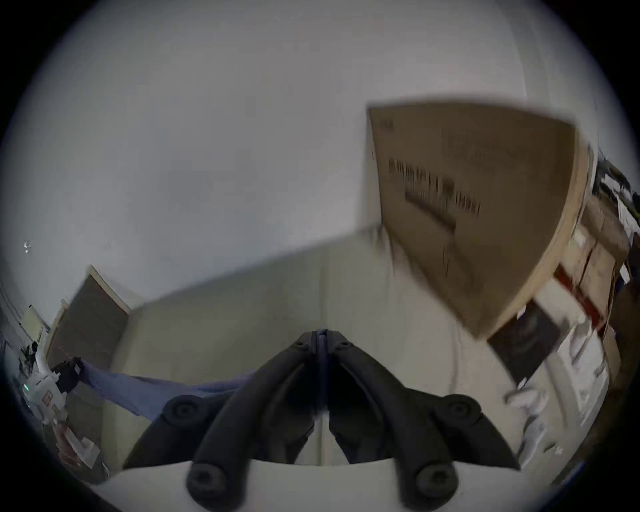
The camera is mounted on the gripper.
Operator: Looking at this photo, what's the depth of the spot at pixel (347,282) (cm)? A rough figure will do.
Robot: Looking through the camera, the spot at pixel (347,282) is about 56 centimeters away.
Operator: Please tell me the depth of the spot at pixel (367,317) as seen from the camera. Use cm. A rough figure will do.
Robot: The camera is separated from the spot at pixel (367,317) by 45 centimeters.
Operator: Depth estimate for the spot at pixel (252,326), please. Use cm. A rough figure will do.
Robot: The range from the camera to the spot at pixel (252,326) is 50 centimeters.
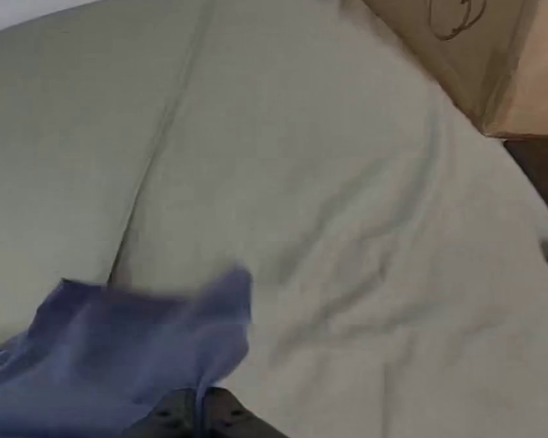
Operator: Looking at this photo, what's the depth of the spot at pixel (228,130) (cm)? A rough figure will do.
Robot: Looking through the camera, the spot at pixel (228,130) is about 38 centimeters away.
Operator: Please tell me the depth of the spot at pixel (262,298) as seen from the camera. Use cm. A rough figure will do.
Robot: The camera is separated from the spot at pixel (262,298) by 27 centimeters.
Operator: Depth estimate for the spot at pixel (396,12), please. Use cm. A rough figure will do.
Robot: The range from the camera to the spot at pixel (396,12) is 56 centimeters.
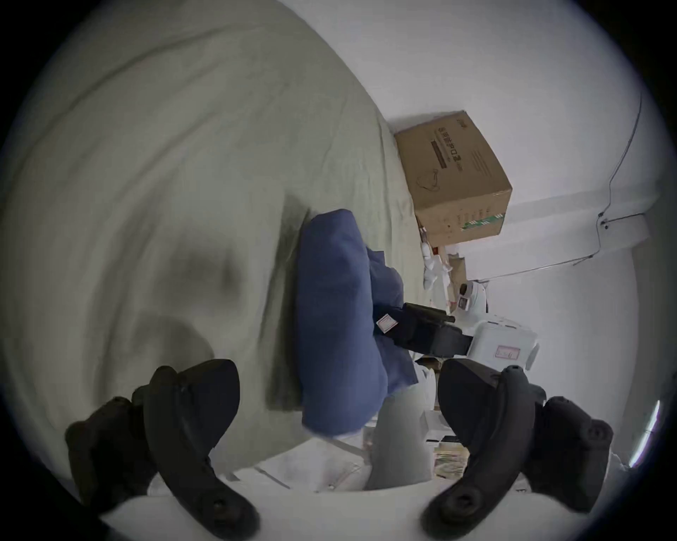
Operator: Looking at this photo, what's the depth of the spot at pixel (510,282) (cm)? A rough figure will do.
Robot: Looking through the camera, the spot at pixel (510,282) is about 211 centimeters away.
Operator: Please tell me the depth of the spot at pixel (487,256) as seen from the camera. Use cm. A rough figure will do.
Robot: The camera is separated from the spot at pixel (487,256) by 215 centimeters.
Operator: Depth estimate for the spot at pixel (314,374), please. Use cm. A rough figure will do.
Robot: The range from the camera to the spot at pixel (314,374) is 13 centimeters.
